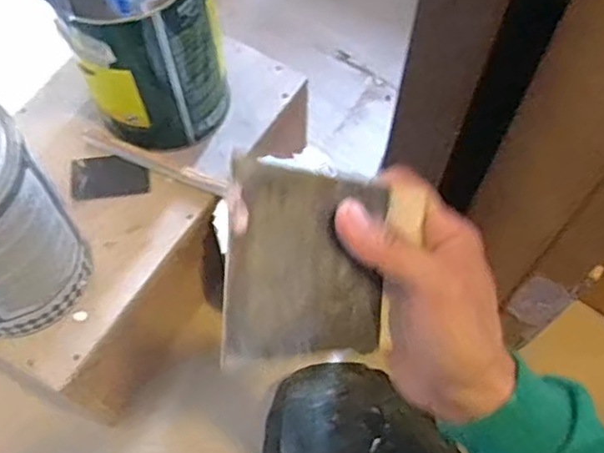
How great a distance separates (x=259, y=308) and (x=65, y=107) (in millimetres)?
618

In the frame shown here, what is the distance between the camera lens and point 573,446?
0.31m

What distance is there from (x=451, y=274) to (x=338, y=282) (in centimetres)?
5.4

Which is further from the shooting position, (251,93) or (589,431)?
(251,93)

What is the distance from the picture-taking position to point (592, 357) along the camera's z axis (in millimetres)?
976

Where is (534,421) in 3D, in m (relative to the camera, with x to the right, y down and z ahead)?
(0.123, 0.104, 0.317)

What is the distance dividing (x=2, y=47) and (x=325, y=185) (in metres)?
1.43

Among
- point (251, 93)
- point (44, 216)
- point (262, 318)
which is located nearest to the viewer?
point (262, 318)

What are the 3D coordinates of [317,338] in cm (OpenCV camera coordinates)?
(0.8, 5.5, 30.2)

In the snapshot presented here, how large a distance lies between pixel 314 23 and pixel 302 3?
0.137 feet

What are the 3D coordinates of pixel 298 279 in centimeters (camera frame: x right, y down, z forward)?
(-0.1, 2.6, 29.9)

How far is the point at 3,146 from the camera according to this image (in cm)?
54.4

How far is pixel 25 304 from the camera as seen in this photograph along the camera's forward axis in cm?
63.8

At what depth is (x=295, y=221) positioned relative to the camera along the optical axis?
0.30 m

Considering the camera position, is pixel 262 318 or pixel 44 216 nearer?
pixel 262 318

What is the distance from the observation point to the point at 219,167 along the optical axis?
30.31 inches

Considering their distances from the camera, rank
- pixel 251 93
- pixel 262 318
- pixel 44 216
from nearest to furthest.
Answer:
pixel 262 318 → pixel 44 216 → pixel 251 93

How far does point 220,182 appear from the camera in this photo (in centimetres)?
76.1

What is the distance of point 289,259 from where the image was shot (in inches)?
11.73

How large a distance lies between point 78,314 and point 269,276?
18.30 inches

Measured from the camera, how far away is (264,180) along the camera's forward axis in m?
0.29

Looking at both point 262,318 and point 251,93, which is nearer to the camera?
point 262,318

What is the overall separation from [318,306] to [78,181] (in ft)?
1.80
